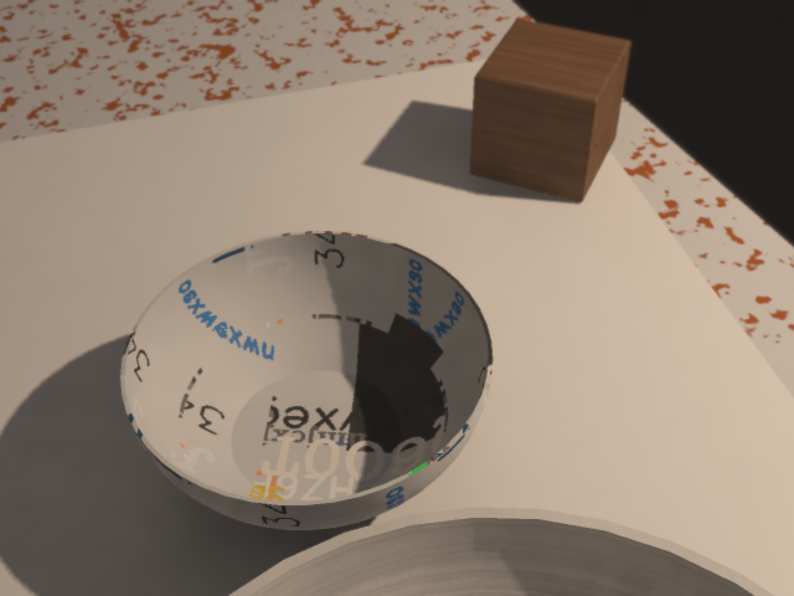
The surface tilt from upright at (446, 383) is 41°.
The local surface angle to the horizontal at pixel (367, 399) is 0°.
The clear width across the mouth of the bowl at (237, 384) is 10 centimetres.
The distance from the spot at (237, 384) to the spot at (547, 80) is 16 centimetres.
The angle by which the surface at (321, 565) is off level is 75°.
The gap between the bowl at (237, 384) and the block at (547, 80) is 9 centimetres.
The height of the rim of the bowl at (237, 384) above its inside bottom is 4 centimetres.
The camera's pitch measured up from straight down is 46°.
